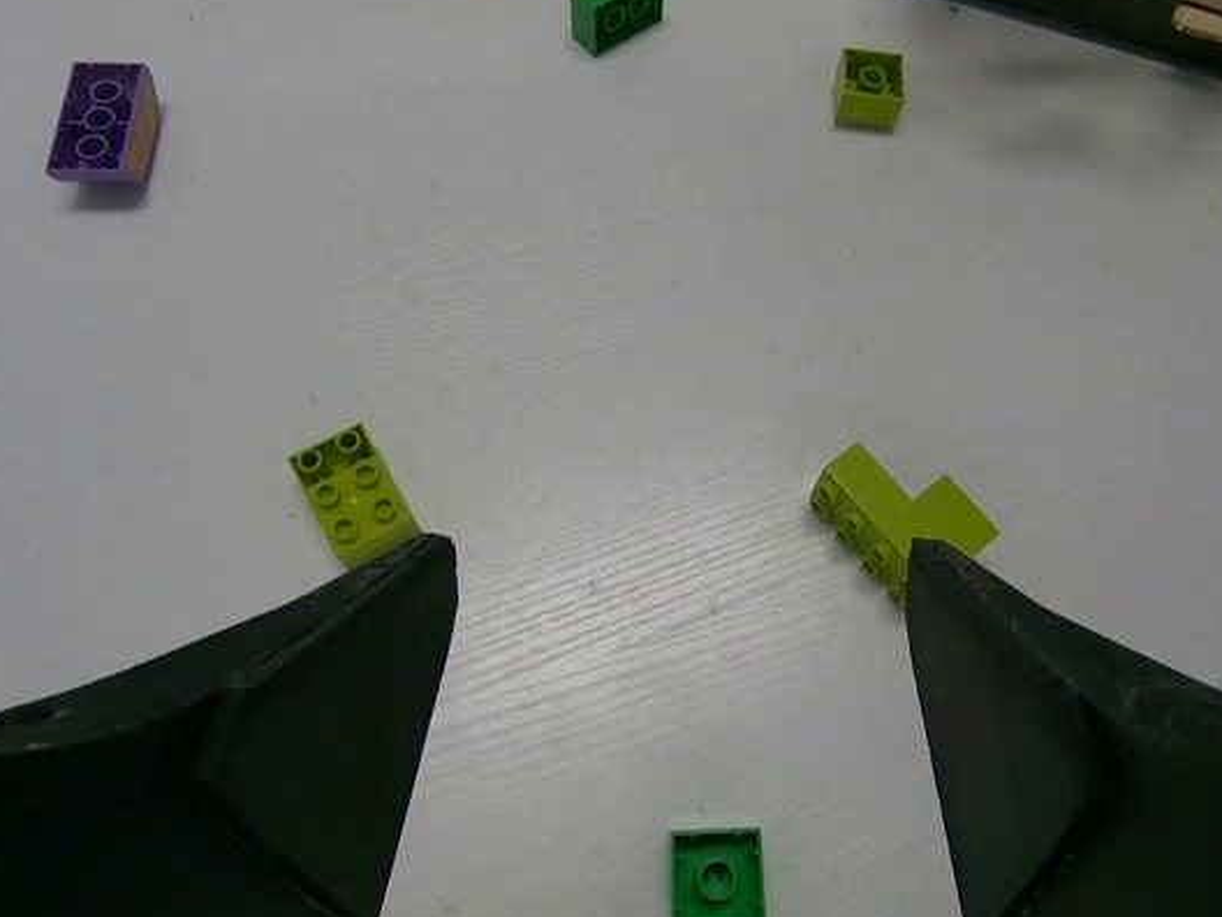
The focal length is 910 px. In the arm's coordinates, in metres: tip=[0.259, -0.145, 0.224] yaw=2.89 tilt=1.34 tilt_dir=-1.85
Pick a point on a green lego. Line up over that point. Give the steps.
Green lego: at (352, 494)
Going straight down, the gripper lands at: (630, 748)
Gap right in the picture ~ -0.111 m
Gap up in the picture ~ 0.088 m
Picture right, in the arm's axes = (cos(yaw), sin(yaw)) = (cos(2.89), sin(2.89)) = (-0.969, 0.249)
Picture up, in the arm's axes = (-sin(yaw), cos(yaw)) = (-0.249, -0.969)
Move = gap right * picture right + gap up * picture up = -0.111 * (-0.969, 0.249) + 0.088 * (-0.249, -0.969) = (0.086, -0.113) m
New position = tip + move = (0.259, -0.145) + (0.086, -0.113) = (0.345, -0.258) m
Length of the move = sqrt(0.086**2 + (-0.113)**2) = 0.142 m
Lined up already (within 0.02 m)? 0.142 >= 0.02, so no
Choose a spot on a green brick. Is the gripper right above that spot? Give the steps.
Green brick: at (718, 897)
Going straight down, the gripper lands at: (630, 748)
Gap right in the picture ~ 0.031 m
Gap up in the picture ~ -0.051 m
Picture right, in the arm's axes = (cos(yaw), sin(yaw)) = (cos(2.89), sin(2.89)) = (-0.969, 0.249)
Picture up, in the arm's axes = (-sin(yaw), cos(yaw)) = (-0.249, -0.969)
Move = gap right * picture right + gap up * picture up = 0.031 * (-0.969, 0.249) + (-0.051) * (-0.249, -0.969) = (-0.017, 0.057) m
New position = tip + move = (0.259, -0.145) + (-0.017, 0.057) = (0.242, -0.088) m
Length of the move = sqrt((-0.017)**2 + 0.057**2) = 0.059 m
Lined up (within 0.02 m)? 0.059 >= 0.02, so no
